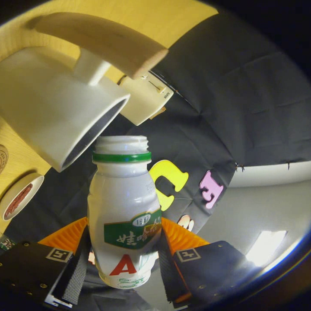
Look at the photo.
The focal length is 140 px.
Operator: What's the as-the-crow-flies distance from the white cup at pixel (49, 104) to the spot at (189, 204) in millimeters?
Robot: 1248 millimetres
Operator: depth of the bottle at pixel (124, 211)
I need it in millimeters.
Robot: 80 millimetres
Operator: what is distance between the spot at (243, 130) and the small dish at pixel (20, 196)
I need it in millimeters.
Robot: 1536 millimetres
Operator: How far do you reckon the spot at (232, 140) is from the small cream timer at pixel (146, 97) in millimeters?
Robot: 1248 millimetres
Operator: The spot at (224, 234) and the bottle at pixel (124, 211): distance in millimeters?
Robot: 1863 millimetres
